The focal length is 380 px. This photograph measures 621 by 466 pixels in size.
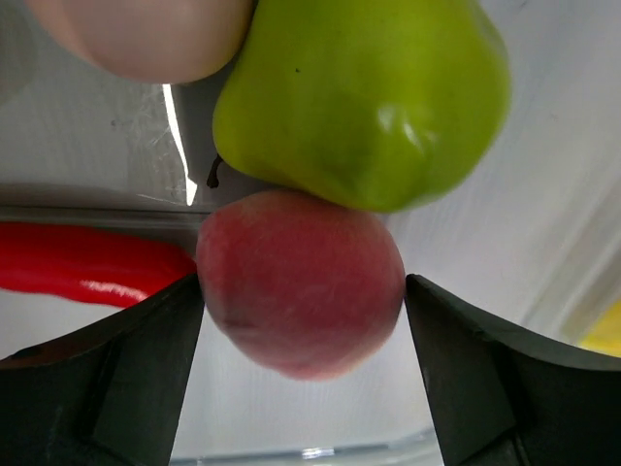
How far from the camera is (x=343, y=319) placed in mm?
116

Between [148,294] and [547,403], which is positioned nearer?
[547,403]

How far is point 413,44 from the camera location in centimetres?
7.6

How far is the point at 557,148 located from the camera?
17.0 cm

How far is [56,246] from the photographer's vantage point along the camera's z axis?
14.6cm

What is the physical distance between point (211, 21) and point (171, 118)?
0.210 feet

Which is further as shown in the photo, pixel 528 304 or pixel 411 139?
pixel 528 304

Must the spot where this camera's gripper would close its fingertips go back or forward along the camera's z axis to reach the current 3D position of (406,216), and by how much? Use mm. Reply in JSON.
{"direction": "forward", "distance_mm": 34}

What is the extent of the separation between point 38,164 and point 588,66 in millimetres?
222

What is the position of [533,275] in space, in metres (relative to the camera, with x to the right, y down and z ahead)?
(0.128, 0.022, 0.218)

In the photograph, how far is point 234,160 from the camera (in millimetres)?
118

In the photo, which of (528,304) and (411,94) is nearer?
(411,94)

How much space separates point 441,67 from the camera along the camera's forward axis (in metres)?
0.079

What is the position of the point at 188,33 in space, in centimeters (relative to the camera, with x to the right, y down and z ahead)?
(-2.9, -4.8, 8.8)

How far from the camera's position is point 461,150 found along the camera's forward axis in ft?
0.299

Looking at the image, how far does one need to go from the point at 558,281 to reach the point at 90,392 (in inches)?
9.53

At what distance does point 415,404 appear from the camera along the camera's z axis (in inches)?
11.34

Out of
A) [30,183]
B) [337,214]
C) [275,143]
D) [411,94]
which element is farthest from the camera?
[30,183]

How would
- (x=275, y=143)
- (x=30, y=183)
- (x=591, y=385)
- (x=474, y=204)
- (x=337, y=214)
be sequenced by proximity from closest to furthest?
(x=591, y=385)
(x=275, y=143)
(x=337, y=214)
(x=30, y=183)
(x=474, y=204)

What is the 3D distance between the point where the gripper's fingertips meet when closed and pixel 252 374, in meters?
0.122

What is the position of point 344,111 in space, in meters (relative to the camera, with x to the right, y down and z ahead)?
(0.007, -0.027, 0.082)

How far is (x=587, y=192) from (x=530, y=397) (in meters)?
0.162

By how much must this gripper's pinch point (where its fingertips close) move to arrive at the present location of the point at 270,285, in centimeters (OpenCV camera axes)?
(-1.1, -0.4, -3.5)

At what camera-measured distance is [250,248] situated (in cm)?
11.6

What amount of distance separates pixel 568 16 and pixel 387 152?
11.1cm

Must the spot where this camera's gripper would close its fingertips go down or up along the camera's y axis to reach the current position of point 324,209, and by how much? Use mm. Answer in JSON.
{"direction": "up", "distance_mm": 28}
